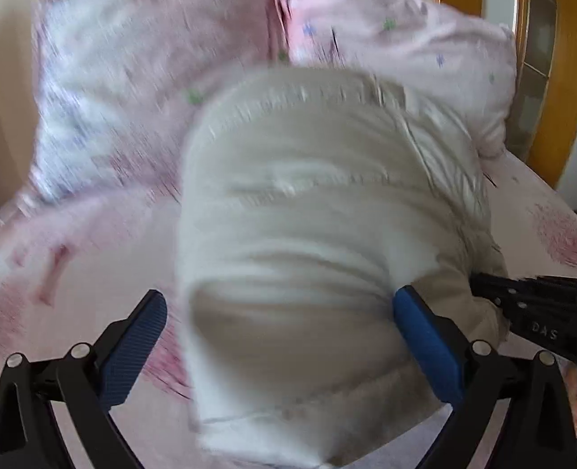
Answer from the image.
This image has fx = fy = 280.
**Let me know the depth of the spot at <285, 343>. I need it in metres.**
About 0.098 metres

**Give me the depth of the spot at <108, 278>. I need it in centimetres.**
About 25.0 centimetres

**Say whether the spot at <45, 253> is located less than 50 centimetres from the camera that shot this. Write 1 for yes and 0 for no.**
1

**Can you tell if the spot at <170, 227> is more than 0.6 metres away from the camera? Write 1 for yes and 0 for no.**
0

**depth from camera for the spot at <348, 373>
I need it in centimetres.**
About 9.2 centimetres

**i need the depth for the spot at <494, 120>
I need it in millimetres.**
About 416 millimetres

